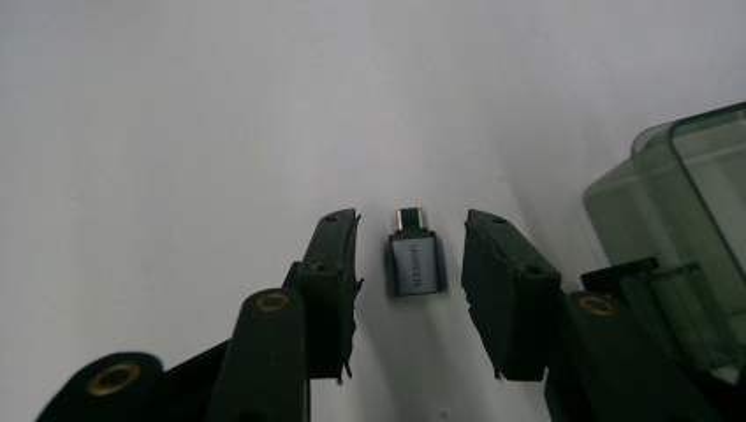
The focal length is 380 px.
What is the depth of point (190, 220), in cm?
12.6
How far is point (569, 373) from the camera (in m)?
0.06
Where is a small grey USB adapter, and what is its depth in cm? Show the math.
Pixel: (412, 241)
Edges: (411, 208), (417, 294)
Apparent size = √((417 − 411)² + (294 − 208)²) = 86 px
Actual size ≈ 2.6 cm
Distance from the camera = focal length × actual size / apparent size = 380 × 2.6 / 86 = 11.5 cm
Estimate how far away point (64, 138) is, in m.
0.14
